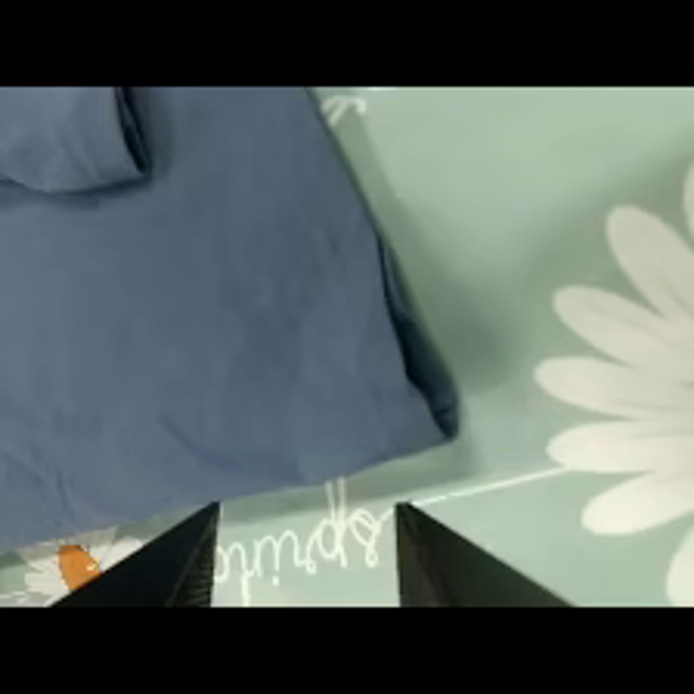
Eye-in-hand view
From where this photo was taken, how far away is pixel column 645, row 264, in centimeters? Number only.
17.0
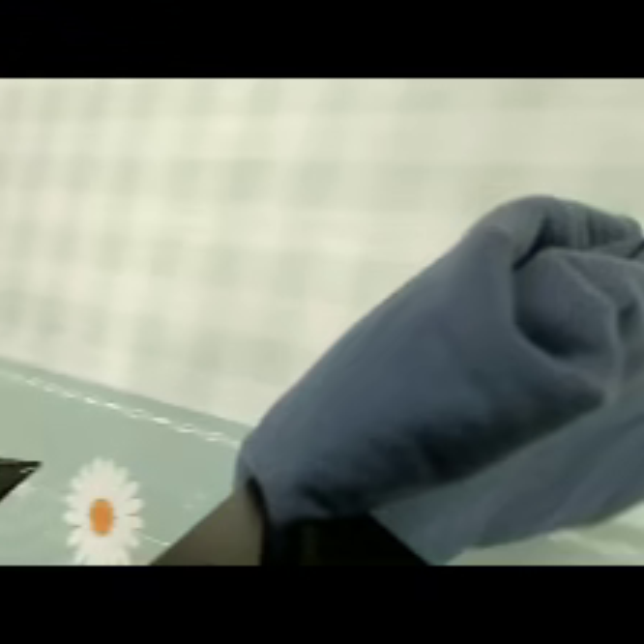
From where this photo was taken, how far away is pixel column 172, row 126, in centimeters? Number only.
68.6
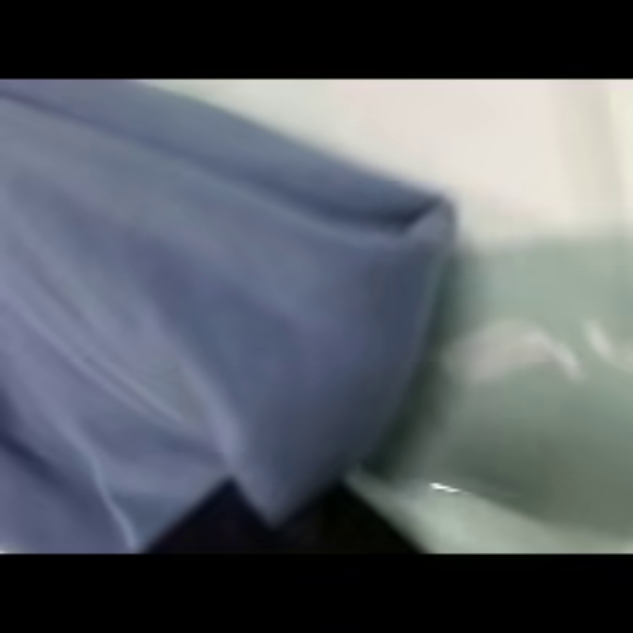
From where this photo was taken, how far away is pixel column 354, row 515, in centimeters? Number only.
15.1
